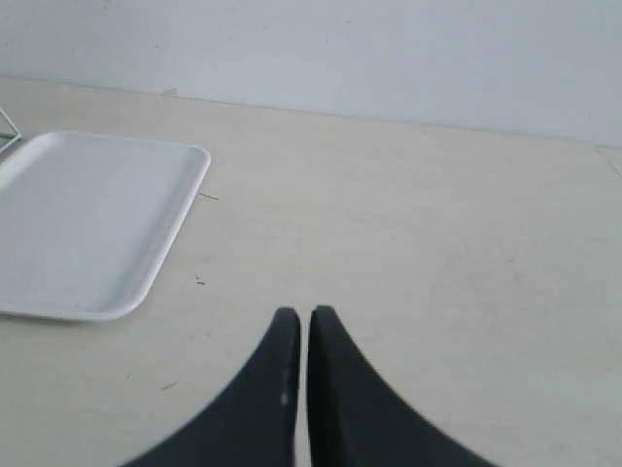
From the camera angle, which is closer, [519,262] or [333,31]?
[519,262]

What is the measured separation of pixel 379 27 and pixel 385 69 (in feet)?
0.17

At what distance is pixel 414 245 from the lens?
1.447ft

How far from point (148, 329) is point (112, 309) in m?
0.03

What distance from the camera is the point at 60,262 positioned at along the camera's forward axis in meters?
0.38

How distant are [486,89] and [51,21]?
1.870 feet

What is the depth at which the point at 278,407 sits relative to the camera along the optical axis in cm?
7.4

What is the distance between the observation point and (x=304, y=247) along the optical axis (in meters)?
0.42

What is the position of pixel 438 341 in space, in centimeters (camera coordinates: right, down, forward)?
(9.4, 9.3, 34.9)

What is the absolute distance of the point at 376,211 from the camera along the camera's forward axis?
1.577ft

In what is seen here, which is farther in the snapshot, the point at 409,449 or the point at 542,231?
the point at 542,231

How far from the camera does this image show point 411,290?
39.1 cm

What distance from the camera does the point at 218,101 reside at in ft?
2.21

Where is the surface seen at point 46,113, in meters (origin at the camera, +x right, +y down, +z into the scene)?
(-0.324, -0.124, 0.596)

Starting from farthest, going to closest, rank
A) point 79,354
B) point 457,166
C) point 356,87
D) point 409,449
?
point 356,87 > point 457,166 > point 79,354 > point 409,449

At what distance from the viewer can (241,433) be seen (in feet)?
0.22

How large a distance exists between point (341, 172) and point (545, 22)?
0.990 feet
